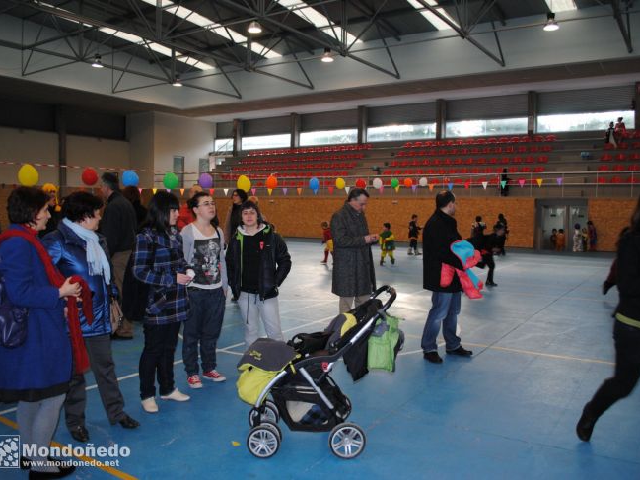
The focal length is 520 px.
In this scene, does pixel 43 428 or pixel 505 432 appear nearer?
pixel 43 428

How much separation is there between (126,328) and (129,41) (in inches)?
734

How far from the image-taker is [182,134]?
30477 millimetres

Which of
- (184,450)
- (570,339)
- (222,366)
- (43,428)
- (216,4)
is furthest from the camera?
(216,4)

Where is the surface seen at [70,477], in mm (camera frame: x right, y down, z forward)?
(-1462, 1392, 3030)

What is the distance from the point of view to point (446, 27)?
64.0ft

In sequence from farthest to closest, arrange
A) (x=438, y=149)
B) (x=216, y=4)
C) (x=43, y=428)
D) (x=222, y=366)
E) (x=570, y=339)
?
(x=438, y=149) > (x=216, y=4) > (x=570, y=339) > (x=222, y=366) > (x=43, y=428)

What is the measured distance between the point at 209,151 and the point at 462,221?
1733 cm

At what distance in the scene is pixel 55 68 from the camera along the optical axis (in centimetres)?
2169

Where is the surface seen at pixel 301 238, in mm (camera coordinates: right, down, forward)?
(-959, -100, 26384)

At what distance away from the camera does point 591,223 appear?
19179mm

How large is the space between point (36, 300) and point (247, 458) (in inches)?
63.5

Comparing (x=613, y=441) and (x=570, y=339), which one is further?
(x=570, y=339)

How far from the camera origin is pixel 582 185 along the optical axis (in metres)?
19.9

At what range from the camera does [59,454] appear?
331cm

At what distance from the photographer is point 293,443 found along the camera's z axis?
3550 mm

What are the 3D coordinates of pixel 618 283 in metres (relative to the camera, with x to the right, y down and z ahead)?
(1.74, 0.25, 2.98)

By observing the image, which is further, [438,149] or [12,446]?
[438,149]

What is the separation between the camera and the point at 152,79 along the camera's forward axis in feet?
82.0

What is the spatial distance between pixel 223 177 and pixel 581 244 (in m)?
18.8

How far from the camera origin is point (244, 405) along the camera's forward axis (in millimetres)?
4177

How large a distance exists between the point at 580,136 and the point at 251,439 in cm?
2263

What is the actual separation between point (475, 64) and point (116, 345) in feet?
56.6
